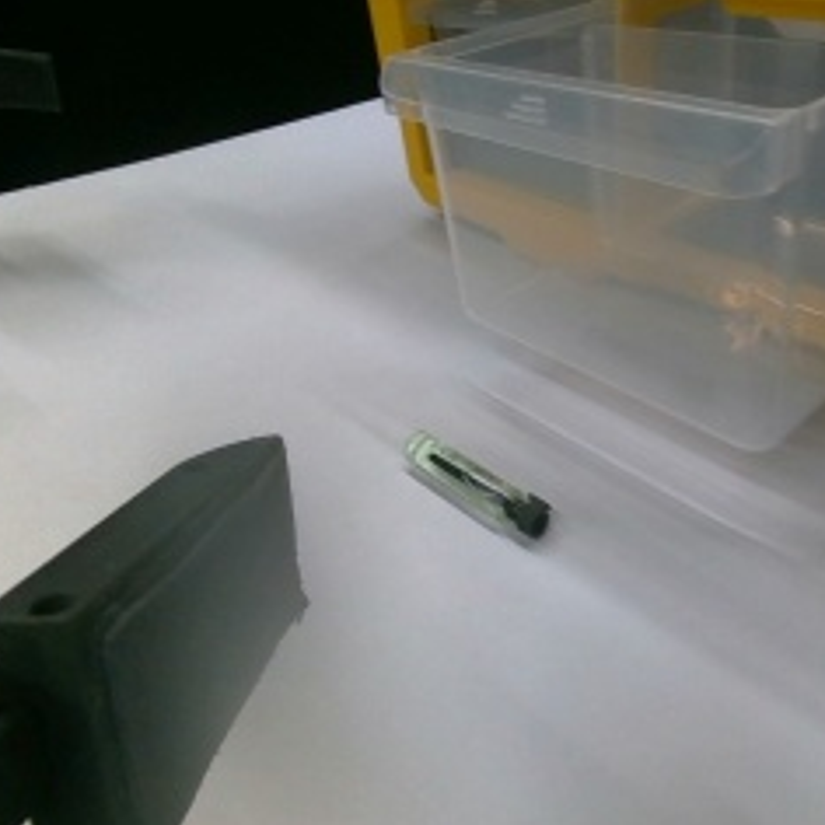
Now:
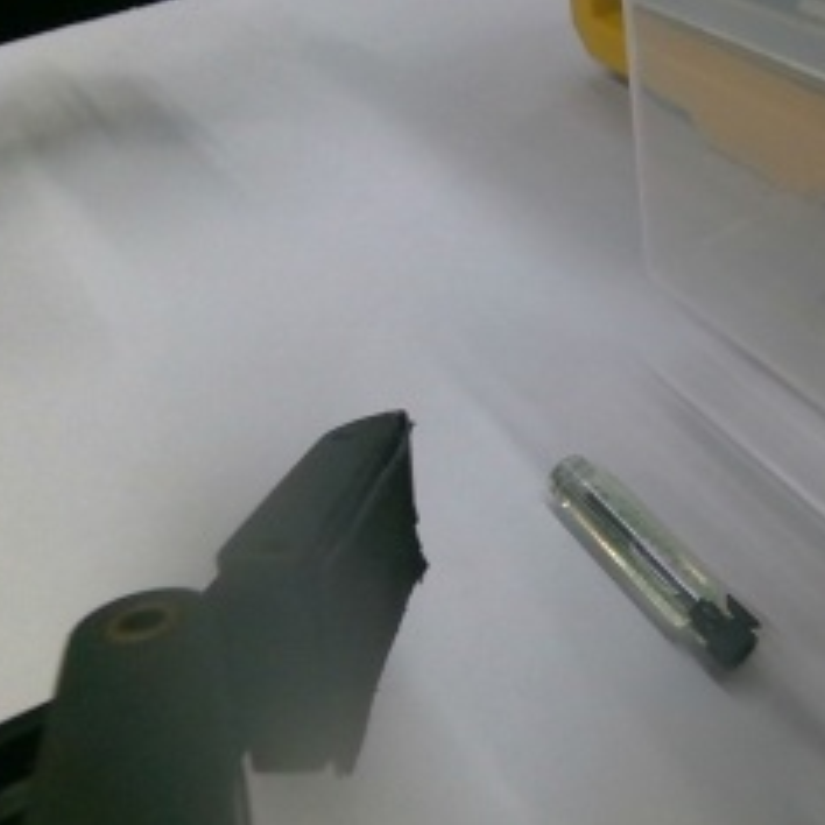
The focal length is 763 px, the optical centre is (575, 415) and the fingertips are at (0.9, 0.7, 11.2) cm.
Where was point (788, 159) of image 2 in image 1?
[566, 252]
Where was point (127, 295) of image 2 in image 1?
[49, 380]
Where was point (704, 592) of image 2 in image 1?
[515, 493]
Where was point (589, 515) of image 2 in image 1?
[434, 468]
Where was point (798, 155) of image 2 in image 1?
[572, 248]
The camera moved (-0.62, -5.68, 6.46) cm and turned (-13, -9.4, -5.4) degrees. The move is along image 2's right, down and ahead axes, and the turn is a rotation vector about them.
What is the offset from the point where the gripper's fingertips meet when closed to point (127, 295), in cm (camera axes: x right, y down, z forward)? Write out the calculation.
Match in image 1: (49, 380)
Lens distortion: small
Corrected for the turn = (49, 380) rotated by (13, 9.4, 5.4) degrees = (212, 171)
Shift in y = 171 - 295 = -124 px
Pixels from centre = 171 - 415 = -244 px
Depth = (focal length · move down - pixels from centre · move ahead) / shift = (763 · (-5.68) - (-244) · 6.46) / (-124) = (-4333.84 - (-1576.24)) / (-124) = -2757.6 / (-124) = 22.2 cm
Right of the camera ≈ -13.2 cm
Down from the camera ≈ -3.5 cm
From the fingertips = (right, down, depth) - fingertips = (-13.2, -3.5, 22.2) - (0.9, 0.7, 11.2) = (-14.1, -4.2, 11.0) cm
Between the fingers? no
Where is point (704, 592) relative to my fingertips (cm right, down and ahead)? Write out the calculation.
Match in image 1: (515, 493)
Lens distortion: small
Corrected for the turn = (515, 493) rotated by (13, 9.4, 5.4) degrees = (642, 319)
Shift in y = 319 - 592 = -273 px
Pixels from centre = 319 - 415 = -96 px
Depth = (focal length · move down - pixels from centre · move ahead) / shift = (763 · (-5.68) - (-96) · 6.46) / (-273) = (-4333.84 - (-620.16)) / (-273) = -3713.68 / (-273) = 13.6 cm
Right of the camera = (x - centre x) · depth / focal length = (704 - 575) · 13.6 / 763 = 2.3 cm
Down from the camera = (y - centre y) · depth / focal length = (592 - 415) · 13.6 / 763 = 3.2 cm
From the fingertips = (right, down, depth) - fingertips = (2.3, 3.2, 13.6) - (0.9, 0.7, 11.2) = (1.4, 2.5, 2.4) cm
Between the fingers? no
